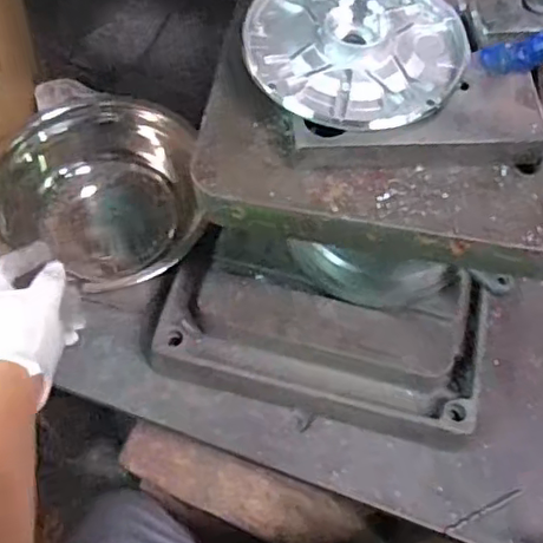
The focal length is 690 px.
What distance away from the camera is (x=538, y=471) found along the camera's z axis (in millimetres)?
661

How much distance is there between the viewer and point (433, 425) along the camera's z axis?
0.633m

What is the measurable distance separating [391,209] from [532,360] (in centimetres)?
37.7

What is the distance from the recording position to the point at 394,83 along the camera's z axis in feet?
1.342

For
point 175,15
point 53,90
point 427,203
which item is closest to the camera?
point 427,203

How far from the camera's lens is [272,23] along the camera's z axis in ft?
1.402

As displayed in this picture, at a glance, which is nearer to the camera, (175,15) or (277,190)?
(277,190)

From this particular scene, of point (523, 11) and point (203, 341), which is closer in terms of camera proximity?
point (523, 11)

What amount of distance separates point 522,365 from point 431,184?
359 mm

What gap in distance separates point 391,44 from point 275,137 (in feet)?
0.302

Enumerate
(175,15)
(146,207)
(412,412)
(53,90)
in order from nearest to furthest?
(412,412) → (146,207) → (53,90) → (175,15)

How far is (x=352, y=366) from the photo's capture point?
65.4 cm

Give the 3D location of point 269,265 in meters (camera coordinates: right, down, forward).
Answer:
(-0.002, -0.007, 0.660)

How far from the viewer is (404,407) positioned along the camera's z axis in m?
0.642

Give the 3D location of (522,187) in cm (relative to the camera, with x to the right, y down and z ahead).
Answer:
(15.1, -5.1, 41.5)

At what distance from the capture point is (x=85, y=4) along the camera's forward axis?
2.676 ft

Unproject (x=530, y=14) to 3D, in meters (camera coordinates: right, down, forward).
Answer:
(0.162, -0.160, 0.423)

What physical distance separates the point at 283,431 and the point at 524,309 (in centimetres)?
27.5

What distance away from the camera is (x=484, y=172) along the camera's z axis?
0.417 m

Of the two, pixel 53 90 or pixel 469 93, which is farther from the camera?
pixel 53 90

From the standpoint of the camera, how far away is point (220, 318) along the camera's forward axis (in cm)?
63.6

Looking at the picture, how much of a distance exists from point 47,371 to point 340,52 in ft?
0.970

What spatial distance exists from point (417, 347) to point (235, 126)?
12.18 inches
